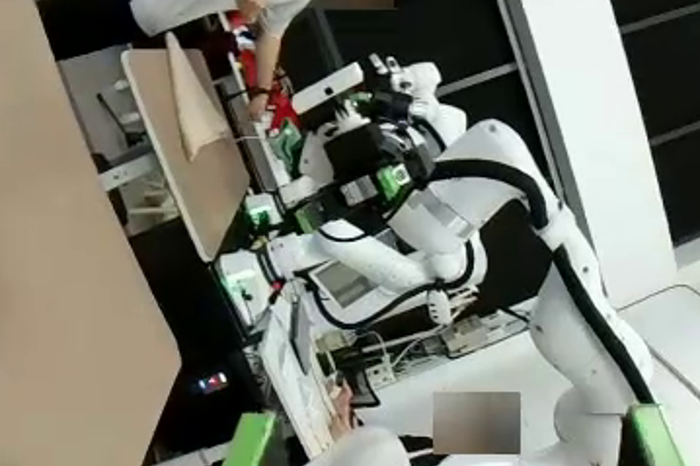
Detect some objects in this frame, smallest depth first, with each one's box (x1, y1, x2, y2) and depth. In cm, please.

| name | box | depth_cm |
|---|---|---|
| white table | [123, 49, 250, 261] | 201.4 |
| beige cloth | [166, 33, 232, 162] | 216.2 |
| white table | [257, 279, 335, 458] | 217.2 |

